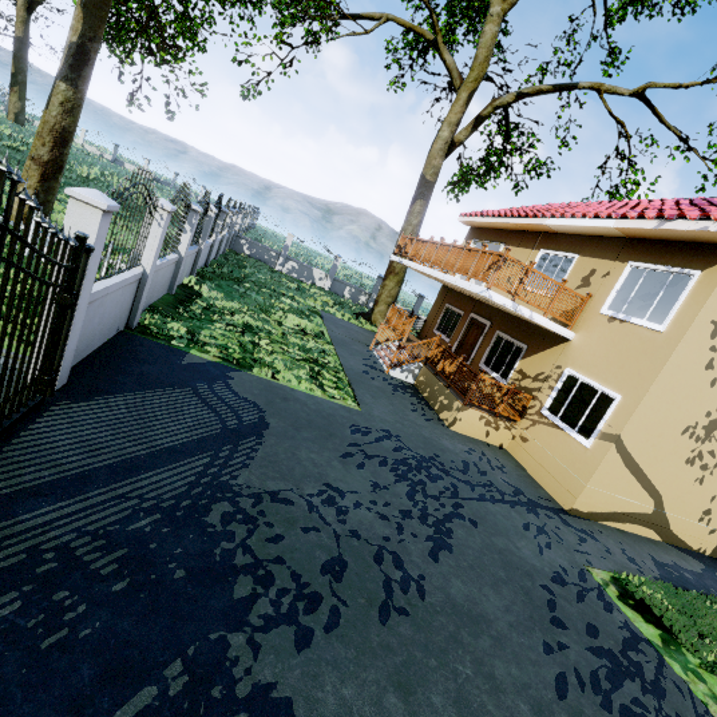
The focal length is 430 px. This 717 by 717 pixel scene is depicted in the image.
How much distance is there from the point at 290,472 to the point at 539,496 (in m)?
6.46

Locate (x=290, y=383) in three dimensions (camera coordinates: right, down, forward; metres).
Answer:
(-1.52, 0.59, 9.90)

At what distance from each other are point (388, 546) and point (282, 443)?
2462mm

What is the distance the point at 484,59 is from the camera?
20678mm

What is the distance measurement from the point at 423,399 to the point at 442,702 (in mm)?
10174

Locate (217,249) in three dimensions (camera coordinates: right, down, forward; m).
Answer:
(-6.57, -5.06, 20.92)

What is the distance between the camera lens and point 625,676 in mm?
4943

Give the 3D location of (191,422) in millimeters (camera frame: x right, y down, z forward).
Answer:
(-2462, 963, 6488)

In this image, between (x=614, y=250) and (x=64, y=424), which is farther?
(x=614, y=250)

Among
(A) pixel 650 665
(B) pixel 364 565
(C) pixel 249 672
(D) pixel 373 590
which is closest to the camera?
(C) pixel 249 672

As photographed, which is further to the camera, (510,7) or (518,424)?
(510,7)

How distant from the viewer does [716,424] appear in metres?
9.40

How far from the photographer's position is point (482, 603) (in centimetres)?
517

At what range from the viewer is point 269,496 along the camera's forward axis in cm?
552

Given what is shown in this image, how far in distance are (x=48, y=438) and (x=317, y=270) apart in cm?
2441

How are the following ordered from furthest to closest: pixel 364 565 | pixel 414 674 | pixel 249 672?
pixel 364 565, pixel 414 674, pixel 249 672

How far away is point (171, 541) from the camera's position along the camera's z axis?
4220 mm

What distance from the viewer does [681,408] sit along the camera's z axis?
29.7 feet

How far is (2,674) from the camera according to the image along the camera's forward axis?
2.70m

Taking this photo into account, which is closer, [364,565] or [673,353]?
[364,565]

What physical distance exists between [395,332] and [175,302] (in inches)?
392

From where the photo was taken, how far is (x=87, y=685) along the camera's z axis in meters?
2.81

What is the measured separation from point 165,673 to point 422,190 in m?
22.3
